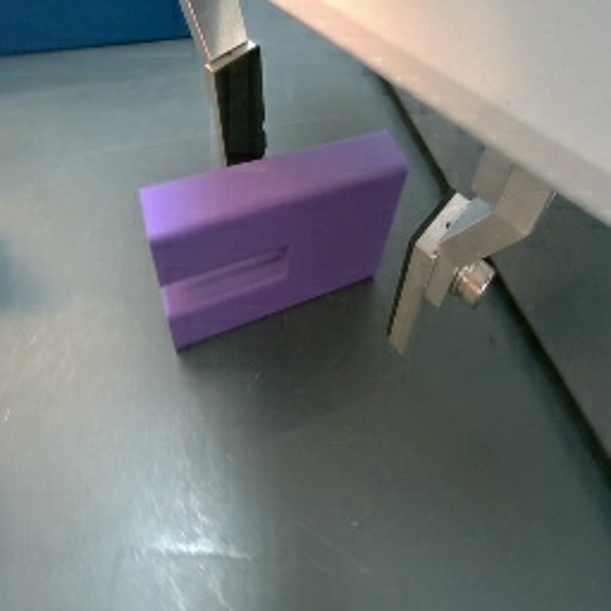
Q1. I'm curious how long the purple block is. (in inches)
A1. 3.8

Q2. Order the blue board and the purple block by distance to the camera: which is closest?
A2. purple block

